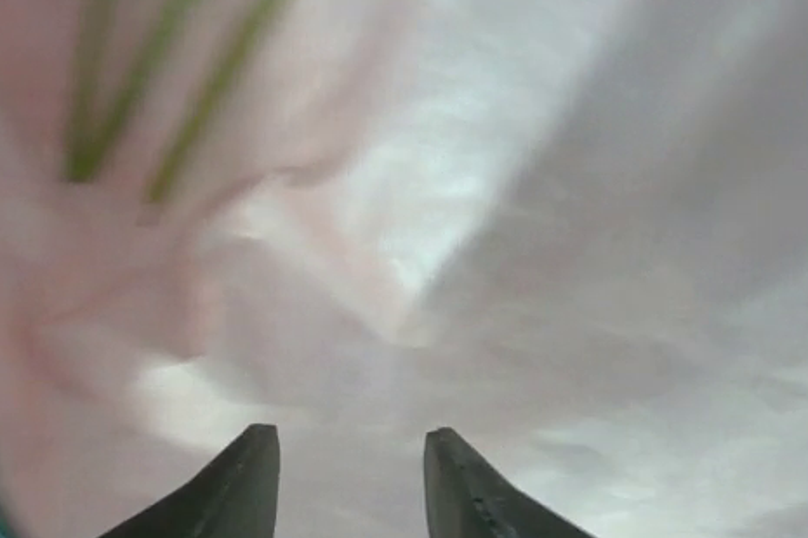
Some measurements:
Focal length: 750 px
[request] What's the depth of the thin green stem at (171, 172) in this frame? Report lengths in cm. Leave out the unit.
[reply] 23.8
[request] quick check: the thin green stem at (171, 172) left or right of the tool tip
[reply] left
